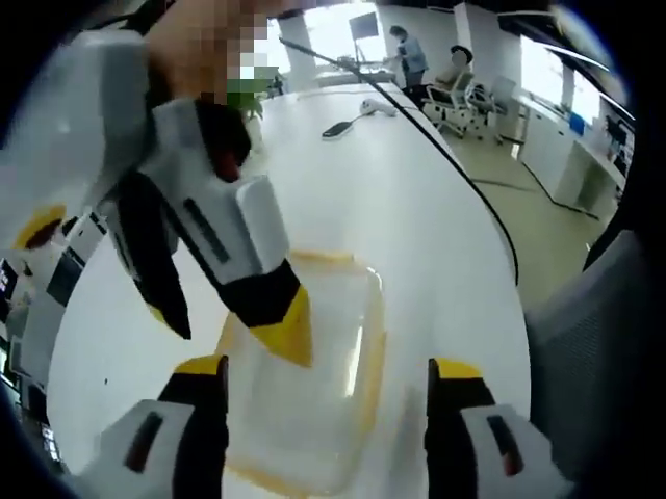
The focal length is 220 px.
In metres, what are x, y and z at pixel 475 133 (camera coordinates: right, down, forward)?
(2.120, -1.819, 2.313)

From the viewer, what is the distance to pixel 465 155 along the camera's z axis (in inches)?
75.83

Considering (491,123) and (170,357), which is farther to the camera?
(491,123)

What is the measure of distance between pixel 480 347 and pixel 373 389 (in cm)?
11.6

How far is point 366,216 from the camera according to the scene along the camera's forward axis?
30.6cm

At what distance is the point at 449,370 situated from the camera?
0.286 feet

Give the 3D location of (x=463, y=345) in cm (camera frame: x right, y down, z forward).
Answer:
(13.2, 8.7, 17.7)

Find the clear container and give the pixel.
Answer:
[312,405]

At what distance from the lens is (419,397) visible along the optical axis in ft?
0.515

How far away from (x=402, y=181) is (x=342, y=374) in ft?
1.022

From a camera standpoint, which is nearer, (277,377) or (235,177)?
(235,177)

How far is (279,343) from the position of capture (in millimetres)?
82

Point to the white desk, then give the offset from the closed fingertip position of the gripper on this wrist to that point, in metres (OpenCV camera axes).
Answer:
(416, 229), offset (0.119, -0.089, 0.154)

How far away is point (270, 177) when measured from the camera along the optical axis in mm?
427

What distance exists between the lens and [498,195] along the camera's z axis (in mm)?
1463

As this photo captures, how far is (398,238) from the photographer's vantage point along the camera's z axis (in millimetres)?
273

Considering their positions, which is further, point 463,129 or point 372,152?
point 463,129

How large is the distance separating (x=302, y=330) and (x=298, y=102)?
4.002 feet

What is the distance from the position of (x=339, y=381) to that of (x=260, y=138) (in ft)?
1.750
